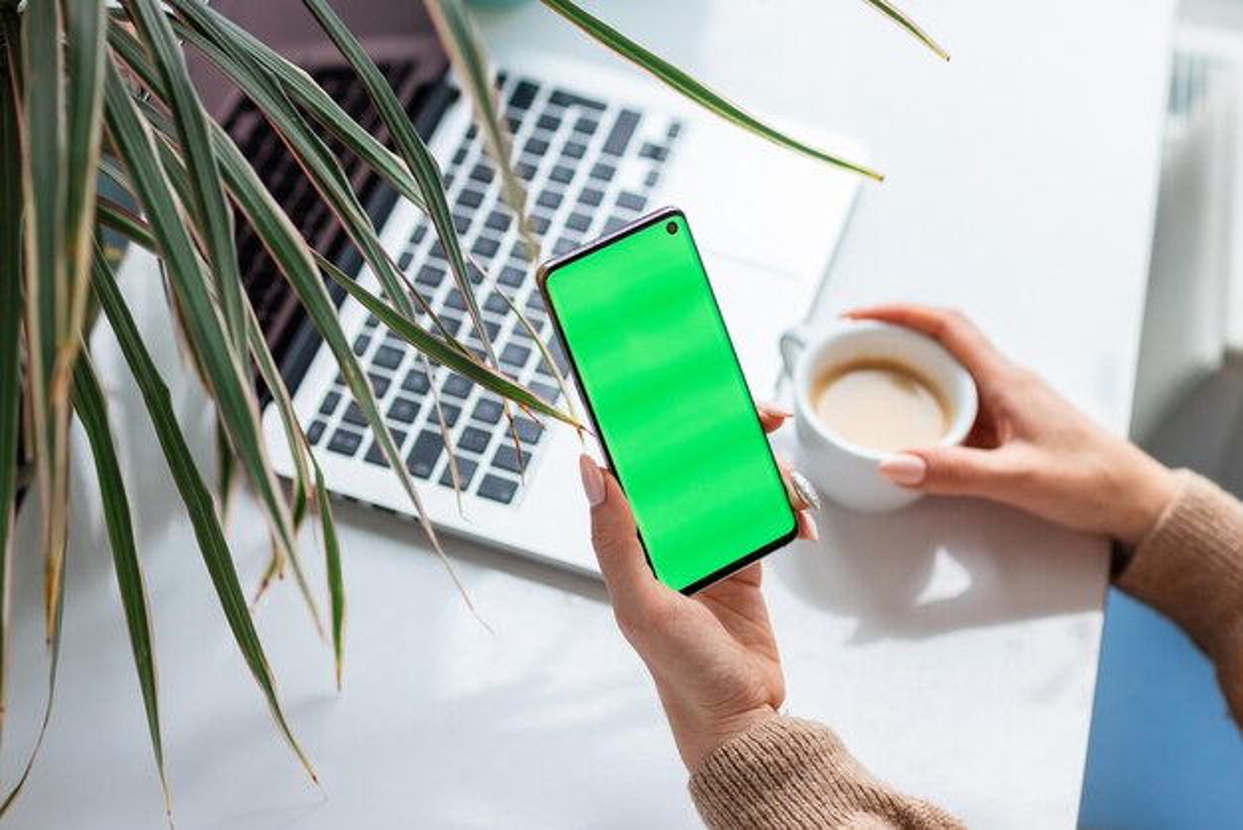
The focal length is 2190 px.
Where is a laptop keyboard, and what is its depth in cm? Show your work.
Location: (566, 213)
Endpoints: (408, 467), (602, 98)
Apparent span = √((602 − 408)² + (467 − 98)²) = 417 px
True span ≈ 22.1 cm
Distance = focal length × true span / apparent span = 2190 × 22.1 / 417 = 116.1 cm
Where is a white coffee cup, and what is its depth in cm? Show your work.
Location: (834, 449)
Endpoints: (838, 503), (888, 324)
Apparent span = √((888 − 838)² + (503 − 324)²) = 186 px
True span ≈ 9.1 cm
Distance = focal length × true span / apparent span = 2190 × 9.1 / 186 = 107.1 cm
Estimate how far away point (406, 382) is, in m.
1.105
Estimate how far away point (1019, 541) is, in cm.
108.3
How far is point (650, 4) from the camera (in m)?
1.280
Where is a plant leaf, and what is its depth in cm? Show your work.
Location: (302, 271)
Endpoints: (116, 28), (469, 604)
Apparent span = √((469 − 116)² + (604 − 28)²) = 676 px
True span ≈ 25.0 cm
Distance = focal length × true span / apparent span = 2190 × 25.0 / 676 = 81.0 cm
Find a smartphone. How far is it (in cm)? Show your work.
Location: (668, 400)
Endpoints: (608, 237), (731, 570)
Apparent span = √((731 − 608)² + (570 − 237)²) = 355 px
True span ≈ 16.1 cm
Distance = focal length × true span / apparent span = 2190 × 16.1 / 355 = 99.3 cm
